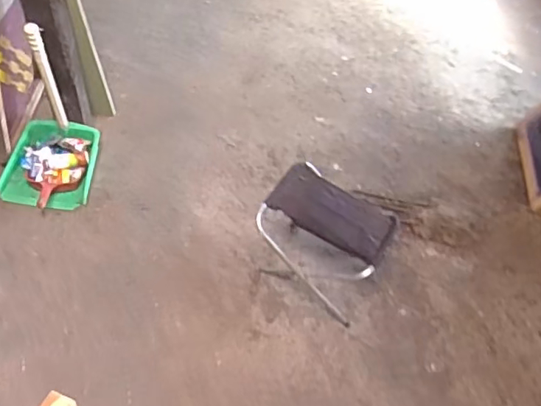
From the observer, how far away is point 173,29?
2283mm

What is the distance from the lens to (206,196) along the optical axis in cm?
178.9

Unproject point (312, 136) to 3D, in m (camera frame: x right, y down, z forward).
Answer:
(0.163, -0.257, 1.988)

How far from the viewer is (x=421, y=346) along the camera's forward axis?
60.28 inches

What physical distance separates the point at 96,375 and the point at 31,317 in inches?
10.45

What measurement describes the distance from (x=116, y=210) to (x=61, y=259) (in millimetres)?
227

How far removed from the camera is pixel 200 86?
207.0 cm

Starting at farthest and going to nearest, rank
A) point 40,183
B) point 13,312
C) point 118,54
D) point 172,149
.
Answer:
1. point 118,54
2. point 172,149
3. point 40,183
4. point 13,312

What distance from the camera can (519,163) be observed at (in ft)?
6.25

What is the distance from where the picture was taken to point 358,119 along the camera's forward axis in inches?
80.89

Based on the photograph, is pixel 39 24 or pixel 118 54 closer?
pixel 39 24

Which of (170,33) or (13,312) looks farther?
(170,33)

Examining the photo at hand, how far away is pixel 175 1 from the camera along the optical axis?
2403mm

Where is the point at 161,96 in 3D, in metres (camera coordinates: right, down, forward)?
(-0.434, -0.423, 2.008)

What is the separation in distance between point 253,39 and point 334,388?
156.3cm

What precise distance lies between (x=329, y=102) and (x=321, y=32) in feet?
1.62

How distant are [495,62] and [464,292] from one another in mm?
1094

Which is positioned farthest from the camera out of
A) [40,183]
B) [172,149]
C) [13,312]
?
[172,149]

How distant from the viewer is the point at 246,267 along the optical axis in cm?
161.0

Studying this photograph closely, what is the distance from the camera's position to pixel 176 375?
1387 millimetres

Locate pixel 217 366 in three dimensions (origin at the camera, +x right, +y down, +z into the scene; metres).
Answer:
(-0.148, 0.451, 1.423)

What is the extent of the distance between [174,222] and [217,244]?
0.568 ft

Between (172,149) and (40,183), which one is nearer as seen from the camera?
(40,183)
